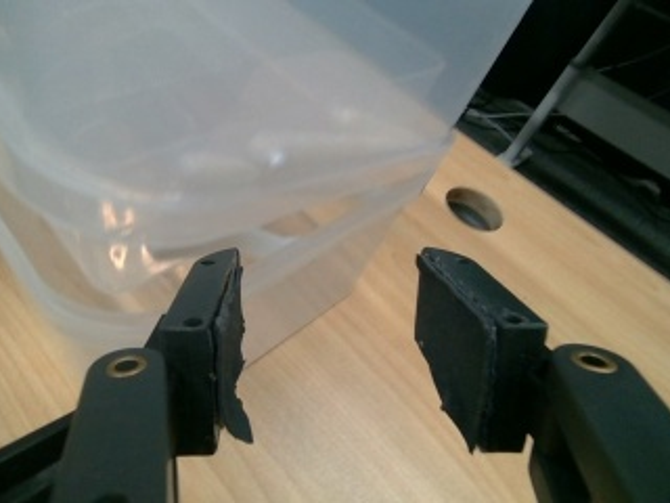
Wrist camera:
Query: Which is nearer in depth, the point at (578,189) or the point at (501,103)? Use a full sentence.
Result: Looking at the point at (578,189) and the point at (501,103), what sits nearer the lens is the point at (578,189).
Query: Which is nearer in depth, the point at (606,24) or the point at (480,181)? Use a full sentence.
Result: Looking at the point at (606,24) and the point at (480,181), what sits nearer the lens is the point at (480,181).
Query: Which is nearer in depth, the point at (371,466) or the point at (503,357)? Use a full sentence.
Result: Looking at the point at (371,466) and the point at (503,357), what sits nearer the lens is the point at (503,357).
Query: Need depth of the point at (63,269) from the camera. Round it. Use a full sentence.
Result: Relative to the camera, the point at (63,269) sits at a depth of 23 centimetres.
